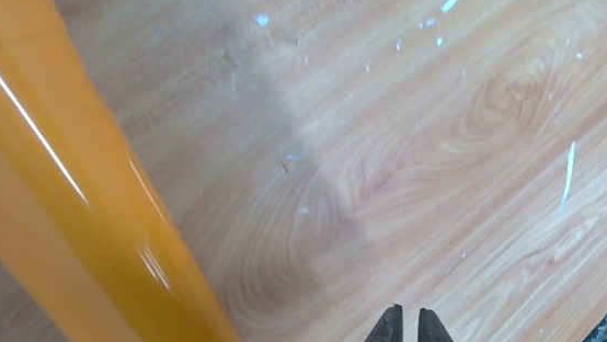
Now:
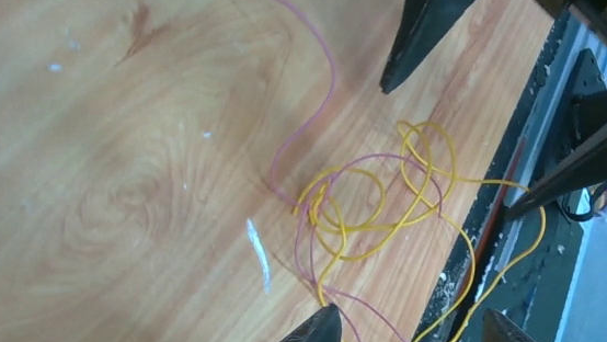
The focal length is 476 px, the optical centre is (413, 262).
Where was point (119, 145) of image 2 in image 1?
[528, 43]
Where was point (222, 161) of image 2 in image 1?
[579, 83]
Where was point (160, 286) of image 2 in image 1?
[506, 174]
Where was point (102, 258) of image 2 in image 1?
[485, 136]
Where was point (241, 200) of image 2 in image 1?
[577, 122]
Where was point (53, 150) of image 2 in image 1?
[492, 33]
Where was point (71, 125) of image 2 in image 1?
[510, 15]
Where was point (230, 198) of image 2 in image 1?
[571, 118]
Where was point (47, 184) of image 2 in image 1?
[480, 61]
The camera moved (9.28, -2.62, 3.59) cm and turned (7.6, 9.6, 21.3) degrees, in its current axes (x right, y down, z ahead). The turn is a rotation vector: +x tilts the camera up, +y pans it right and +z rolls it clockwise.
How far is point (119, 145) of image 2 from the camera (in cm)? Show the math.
Same point in image 1: (528, 43)
Lens distortion: small
Without the rotation = (528, 43) rotated by (-7.6, -9.6, -21.3) degrees = (374, 106)
Shift in x = 374 - 119 = 255 px
Pixels from centre = 374 - 413 = -39 px
Depth = (focal length * move right - pixels from centre * move ahead) / shift = (476 * 9.28 - (-39) * 3.59) / 255 = (4417.28 - (-140.01)) / 255 = 4557.29 / 255 = 17.9 cm
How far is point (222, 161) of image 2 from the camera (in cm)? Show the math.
Same point in image 1: (579, 83)
Lens distortion: small
Without the rotation = (579, 83) rotated by (-7.6, -9.6, -21.3) degrees = (432, 125)
Shift in x = 432 - 222 = 210 px
Pixels from centre = 432 - 413 = 19 px
Depth = (focal length * move right - pixels from centre * move ahead) / shift = (476 * 9.28 - 19 * 3.59) / 210 = (4417.28 - 68.21) / 210 = 4349.07 / 210 = 20.7 cm
